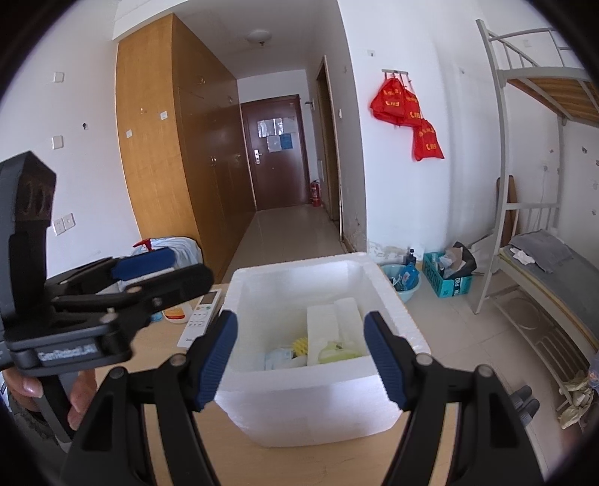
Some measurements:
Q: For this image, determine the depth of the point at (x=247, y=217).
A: Around 3.39 m.
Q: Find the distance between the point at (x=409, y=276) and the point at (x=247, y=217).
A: Around 2.58 m.
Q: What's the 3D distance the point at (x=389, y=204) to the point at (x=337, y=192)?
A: Around 1.44 m.
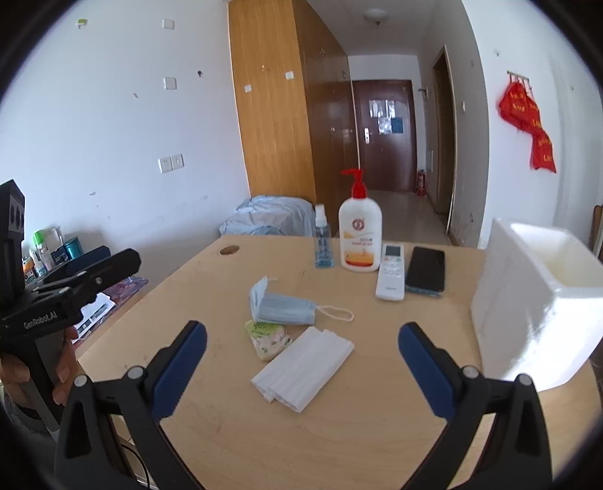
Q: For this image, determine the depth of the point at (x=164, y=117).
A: Around 0.98 m.
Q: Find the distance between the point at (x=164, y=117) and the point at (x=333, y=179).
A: Around 1.64 m.
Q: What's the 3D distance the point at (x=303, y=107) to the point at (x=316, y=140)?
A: Around 0.31 m.
